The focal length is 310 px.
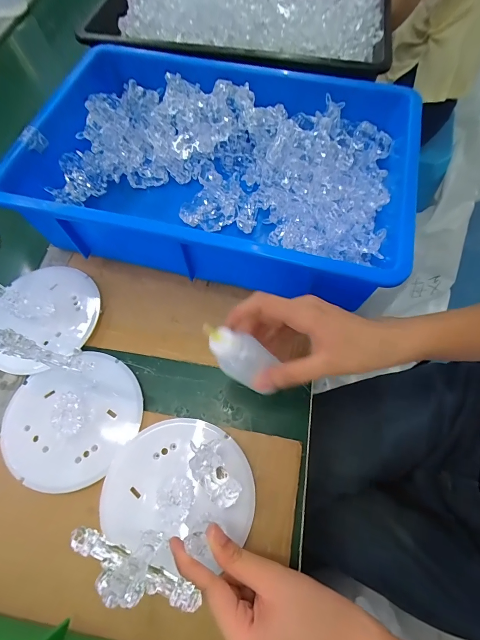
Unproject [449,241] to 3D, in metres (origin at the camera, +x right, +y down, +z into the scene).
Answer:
(0.597, -0.219, 0.890)

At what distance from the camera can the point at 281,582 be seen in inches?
8.03

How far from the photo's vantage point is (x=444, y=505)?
36.0 cm

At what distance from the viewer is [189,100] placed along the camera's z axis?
39.0cm

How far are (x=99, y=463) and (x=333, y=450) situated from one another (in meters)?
0.268

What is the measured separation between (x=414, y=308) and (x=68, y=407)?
96.6cm

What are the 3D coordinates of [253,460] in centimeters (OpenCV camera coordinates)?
(1.3, 13.2, 28.8)

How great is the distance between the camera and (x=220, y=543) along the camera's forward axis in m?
0.219

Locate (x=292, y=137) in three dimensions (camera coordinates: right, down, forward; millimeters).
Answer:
(62, -214, 377)

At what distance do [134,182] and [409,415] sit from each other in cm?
46.1

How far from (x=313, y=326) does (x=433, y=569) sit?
33.2 cm

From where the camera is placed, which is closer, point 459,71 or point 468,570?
point 468,570

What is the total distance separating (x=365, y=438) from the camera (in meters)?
0.381

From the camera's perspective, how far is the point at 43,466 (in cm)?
28.5

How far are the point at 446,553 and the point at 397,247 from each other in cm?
33.8

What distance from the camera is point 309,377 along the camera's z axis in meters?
0.240

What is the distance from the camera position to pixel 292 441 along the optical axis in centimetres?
29.3

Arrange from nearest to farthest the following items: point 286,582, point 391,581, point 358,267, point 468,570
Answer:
point 286,582, point 358,267, point 468,570, point 391,581

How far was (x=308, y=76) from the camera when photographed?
0.387 m

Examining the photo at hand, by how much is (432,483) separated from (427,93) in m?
0.911

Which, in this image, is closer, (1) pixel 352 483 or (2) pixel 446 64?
(1) pixel 352 483

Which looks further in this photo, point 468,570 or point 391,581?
point 391,581

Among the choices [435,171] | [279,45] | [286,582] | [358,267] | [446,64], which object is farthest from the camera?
[435,171]
